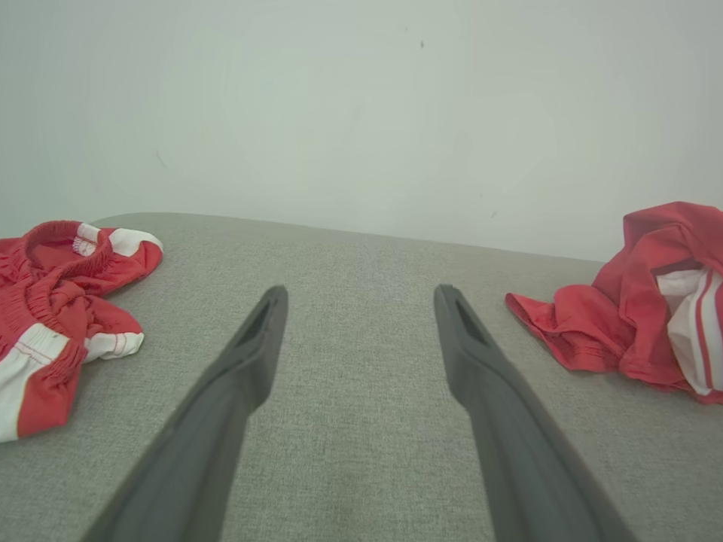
Camera-to-spot at column 43, row 56 range? No need to be exact.
about 55 centimetres
Camera-to-spot at column 332, row 476 range? No need to be exact.
about 19 centimetres
Is the separation between the spot at column 159, row 273 and the camera under 60 centimetres? Yes or no?
yes
Distance, the spot at column 43, row 56 to the spot at column 159, row 273? No need to be exact.
about 51 centimetres
